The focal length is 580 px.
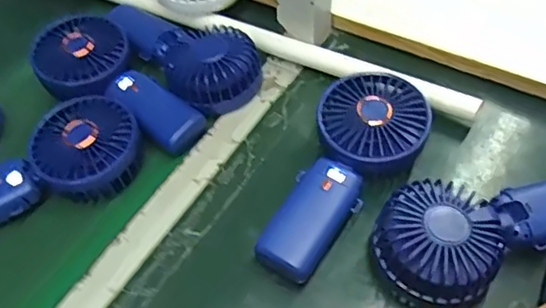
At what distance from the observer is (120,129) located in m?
0.474

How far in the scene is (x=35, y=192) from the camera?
0.458 m

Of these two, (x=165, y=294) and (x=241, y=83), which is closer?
(x=165, y=294)

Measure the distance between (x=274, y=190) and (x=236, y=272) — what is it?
0.076 metres

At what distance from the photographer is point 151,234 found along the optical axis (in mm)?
443

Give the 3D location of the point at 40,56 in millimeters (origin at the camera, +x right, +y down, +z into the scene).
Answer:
(-211, -89, 522)

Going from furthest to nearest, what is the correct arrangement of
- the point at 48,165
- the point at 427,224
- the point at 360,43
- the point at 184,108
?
the point at 360,43 → the point at 184,108 → the point at 48,165 → the point at 427,224

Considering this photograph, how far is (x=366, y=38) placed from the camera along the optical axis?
560 mm

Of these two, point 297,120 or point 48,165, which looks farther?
point 297,120

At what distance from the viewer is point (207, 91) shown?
0.501 m

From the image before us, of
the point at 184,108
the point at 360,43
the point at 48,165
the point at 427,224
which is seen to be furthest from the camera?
the point at 360,43

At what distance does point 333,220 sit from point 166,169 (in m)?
0.158

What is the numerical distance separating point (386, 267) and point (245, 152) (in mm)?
155

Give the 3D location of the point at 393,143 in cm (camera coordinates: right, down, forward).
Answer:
(9.3, -0.8, 44.3)

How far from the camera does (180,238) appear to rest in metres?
0.437

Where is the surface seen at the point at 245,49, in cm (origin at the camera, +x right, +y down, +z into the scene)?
(-2.4, -9.3, 51.4)

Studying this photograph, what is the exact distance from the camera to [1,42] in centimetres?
62.1

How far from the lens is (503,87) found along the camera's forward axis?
0.520m

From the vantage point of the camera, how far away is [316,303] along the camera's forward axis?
40.3 cm

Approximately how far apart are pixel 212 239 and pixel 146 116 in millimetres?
130

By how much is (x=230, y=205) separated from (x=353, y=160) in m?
0.102

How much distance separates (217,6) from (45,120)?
0.629ft
